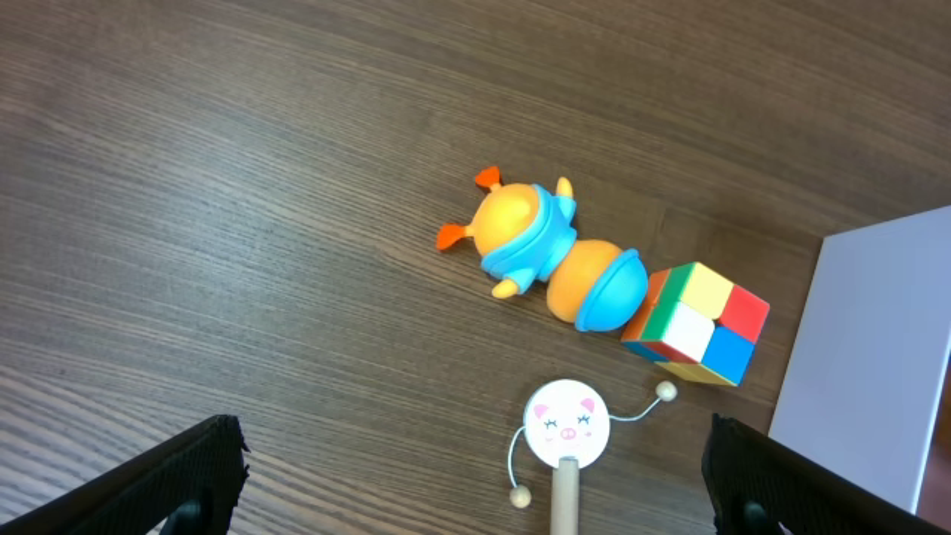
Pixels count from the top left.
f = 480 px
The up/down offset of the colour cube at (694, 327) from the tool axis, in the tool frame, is 0.067 m down.
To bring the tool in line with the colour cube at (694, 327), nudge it right.
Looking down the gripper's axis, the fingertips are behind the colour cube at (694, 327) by 0.143 m.
